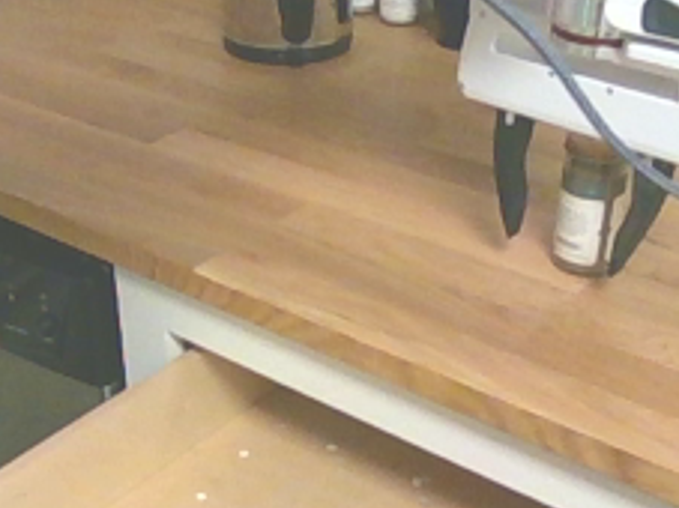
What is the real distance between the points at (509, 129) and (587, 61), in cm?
8.5
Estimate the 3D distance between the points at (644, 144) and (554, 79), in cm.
7.6
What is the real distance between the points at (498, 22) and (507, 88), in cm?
4.5
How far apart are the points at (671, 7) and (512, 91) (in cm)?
14.0
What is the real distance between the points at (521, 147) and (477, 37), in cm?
8.4
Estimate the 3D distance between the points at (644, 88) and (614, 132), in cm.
3.8
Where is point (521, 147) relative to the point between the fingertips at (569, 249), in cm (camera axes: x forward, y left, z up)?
-1.6, 3.8, 7.1
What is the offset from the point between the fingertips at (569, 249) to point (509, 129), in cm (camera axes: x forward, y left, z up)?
-1.4, 4.6, 8.4
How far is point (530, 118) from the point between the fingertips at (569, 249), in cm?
10.1
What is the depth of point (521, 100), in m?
0.806
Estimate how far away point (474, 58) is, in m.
0.822
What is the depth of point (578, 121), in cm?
78.1
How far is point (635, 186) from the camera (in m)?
0.776
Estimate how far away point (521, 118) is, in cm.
82.1
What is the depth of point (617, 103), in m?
0.755
